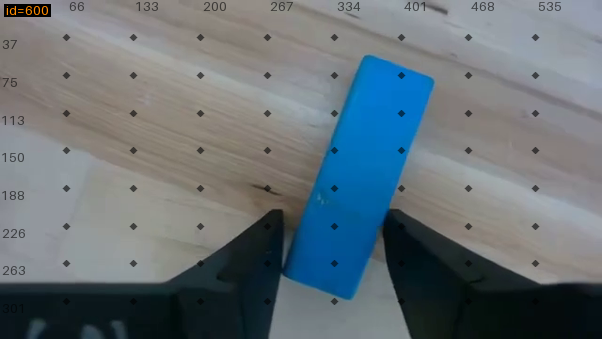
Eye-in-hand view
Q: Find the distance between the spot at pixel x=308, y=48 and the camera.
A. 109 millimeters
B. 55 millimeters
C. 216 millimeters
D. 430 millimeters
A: A
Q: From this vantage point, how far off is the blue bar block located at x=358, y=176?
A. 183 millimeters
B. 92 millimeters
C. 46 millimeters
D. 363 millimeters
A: B
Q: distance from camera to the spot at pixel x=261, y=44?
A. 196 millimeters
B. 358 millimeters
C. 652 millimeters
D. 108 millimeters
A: D
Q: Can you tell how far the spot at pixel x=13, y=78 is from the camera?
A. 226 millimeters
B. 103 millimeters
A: B
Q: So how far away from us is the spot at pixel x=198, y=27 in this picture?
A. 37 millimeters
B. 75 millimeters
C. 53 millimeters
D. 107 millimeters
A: D
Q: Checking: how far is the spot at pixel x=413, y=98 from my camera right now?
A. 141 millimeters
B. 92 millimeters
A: B
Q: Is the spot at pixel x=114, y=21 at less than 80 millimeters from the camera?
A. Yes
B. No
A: B
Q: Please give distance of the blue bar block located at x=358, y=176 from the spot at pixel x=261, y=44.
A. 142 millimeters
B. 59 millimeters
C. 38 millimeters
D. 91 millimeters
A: B
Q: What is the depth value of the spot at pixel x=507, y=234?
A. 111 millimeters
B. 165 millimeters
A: A
